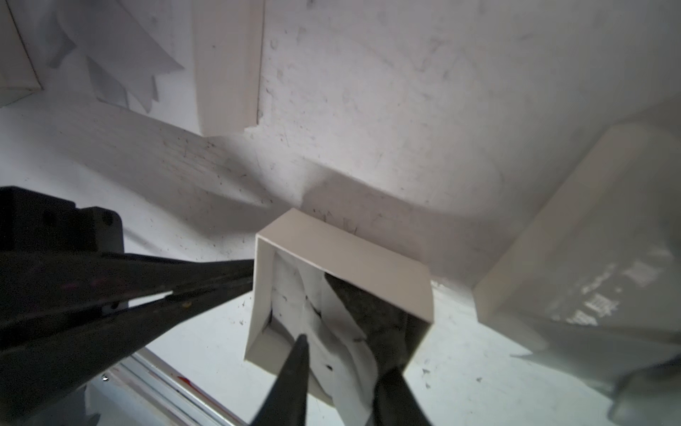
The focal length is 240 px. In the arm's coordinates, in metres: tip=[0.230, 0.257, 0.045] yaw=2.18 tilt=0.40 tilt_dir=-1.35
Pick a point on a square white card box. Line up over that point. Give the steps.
Square white card box: at (342, 258)
Where the gripper would land: (340, 346)
Error right in the picture ≈ -0.003 m
Error up in the picture ≈ 0.031 m
Picture right, in the arm's axes = (cos(yaw), sin(yaw)) = (cos(2.18), sin(2.18)) = (-0.572, 0.820)
Picture up, in the arm's axes = (-sin(yaw), cos(yaw)) = (-0.820, -0.572)
Move = error right × picture right + error up × picture up = -0.003 × (-0.572, 0.820) + 0.031 × (-0.820, -0.572) = (-0.024, -0.020) m
Target = tip + move = (0.230, 0.257) + (-0.024, -0.020) = (0.206, 0.237) m
Length of the move = √((-0.024)² + (-0.020)²) = 0.031 m
Lined up before the move (within 0.02 m)? 0.031 ≥ 0.02, so no
